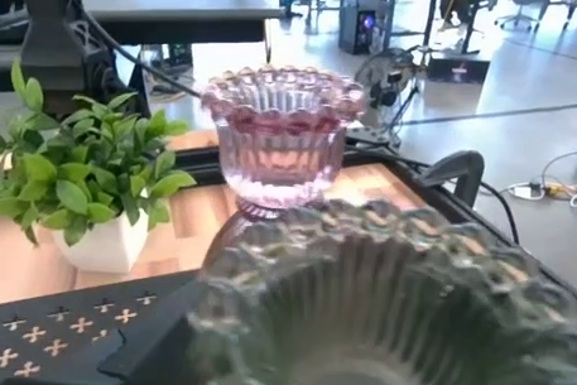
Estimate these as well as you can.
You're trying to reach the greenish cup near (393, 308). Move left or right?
Easy: right.
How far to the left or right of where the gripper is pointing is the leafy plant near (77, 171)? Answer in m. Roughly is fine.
0.15 m left or so.
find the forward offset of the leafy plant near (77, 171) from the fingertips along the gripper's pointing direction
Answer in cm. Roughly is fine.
The leafy plant near (77, 171) is 19 cm ahead.
